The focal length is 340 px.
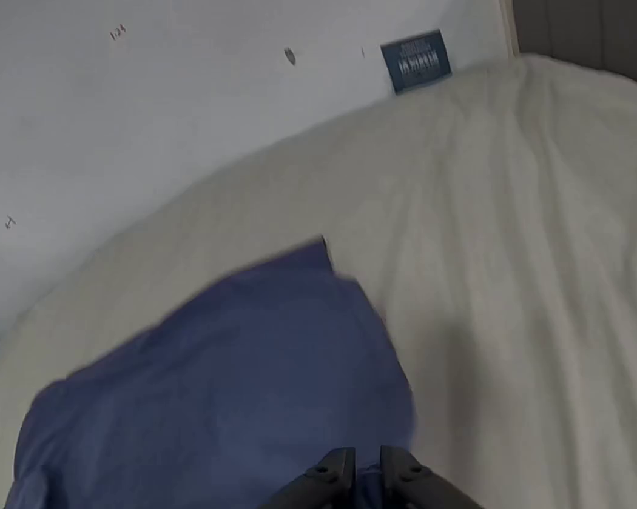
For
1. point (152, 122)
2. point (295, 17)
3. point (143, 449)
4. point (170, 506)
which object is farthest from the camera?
point (152, 122)

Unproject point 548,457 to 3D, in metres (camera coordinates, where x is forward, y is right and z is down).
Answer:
(0.167, 0.153, 0.133)

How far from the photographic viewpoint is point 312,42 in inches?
30.37

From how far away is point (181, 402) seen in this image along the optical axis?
329 mm

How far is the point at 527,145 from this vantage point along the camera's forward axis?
400mm

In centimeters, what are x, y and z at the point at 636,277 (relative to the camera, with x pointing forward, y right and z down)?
(21.8, 28.0, 0.8)

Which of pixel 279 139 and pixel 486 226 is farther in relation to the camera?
pixel 279 139

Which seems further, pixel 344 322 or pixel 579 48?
pixel 579 48

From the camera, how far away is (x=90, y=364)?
1.541ft

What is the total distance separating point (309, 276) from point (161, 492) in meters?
0.275

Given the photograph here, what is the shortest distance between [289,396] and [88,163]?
2.962 ft

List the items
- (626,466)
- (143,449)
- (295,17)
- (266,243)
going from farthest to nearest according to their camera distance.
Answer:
(295,17)
(266,243)
(143,449)
(626,466)

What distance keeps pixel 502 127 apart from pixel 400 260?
0.297 meters

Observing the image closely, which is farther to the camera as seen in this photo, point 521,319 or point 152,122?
point 152,122

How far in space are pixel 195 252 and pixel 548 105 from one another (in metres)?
0.636

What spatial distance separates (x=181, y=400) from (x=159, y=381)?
5.5 cm

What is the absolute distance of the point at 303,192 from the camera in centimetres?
54.6

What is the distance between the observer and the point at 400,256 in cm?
35.3

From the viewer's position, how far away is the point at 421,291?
31.0 cm

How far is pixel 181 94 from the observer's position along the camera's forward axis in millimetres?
785

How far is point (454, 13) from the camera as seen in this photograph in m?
0.751

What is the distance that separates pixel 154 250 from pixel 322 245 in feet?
1.374

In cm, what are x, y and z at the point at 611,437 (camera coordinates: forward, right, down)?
(15.2, 20.0, 11.9)
